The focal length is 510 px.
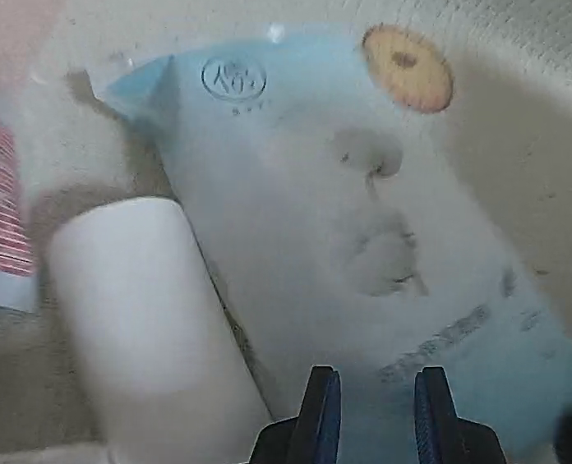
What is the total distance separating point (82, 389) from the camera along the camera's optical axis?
0.459 ft

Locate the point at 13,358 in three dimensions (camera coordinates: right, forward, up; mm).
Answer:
(-85, 136, -37)

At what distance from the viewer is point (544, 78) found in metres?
0.30

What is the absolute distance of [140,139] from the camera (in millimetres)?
180

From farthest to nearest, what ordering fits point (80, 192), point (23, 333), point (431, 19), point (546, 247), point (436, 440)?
point (431, 19), point (546, 247), point (80, 192), point (23, 333), point (436, 440)

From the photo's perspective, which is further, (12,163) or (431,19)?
(431,19)

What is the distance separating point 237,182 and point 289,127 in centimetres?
2.4

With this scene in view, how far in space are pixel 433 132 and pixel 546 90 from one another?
4.71 inches

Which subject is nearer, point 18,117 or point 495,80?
point 18,117

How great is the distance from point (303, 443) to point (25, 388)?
0.09m

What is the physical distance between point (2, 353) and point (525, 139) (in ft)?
0.89

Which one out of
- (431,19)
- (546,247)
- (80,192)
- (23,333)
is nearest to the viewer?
(23,333)

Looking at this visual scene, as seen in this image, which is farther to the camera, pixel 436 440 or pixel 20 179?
pixel 20 179

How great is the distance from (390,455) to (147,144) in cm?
13.3

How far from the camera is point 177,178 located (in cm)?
16.5

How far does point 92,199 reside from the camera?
166 millimetres

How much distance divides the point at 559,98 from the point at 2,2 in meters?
0.33

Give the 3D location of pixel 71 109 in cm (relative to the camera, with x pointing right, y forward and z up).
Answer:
(-8.3, 17.7, 4.6)

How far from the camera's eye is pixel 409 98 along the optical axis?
24.2 cm

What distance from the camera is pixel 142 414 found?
121 mm

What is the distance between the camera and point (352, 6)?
0.26 m

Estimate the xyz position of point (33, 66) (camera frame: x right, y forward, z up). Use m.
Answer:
(-0.103, 0.177, 0.065)

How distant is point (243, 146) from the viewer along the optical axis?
15.8cm
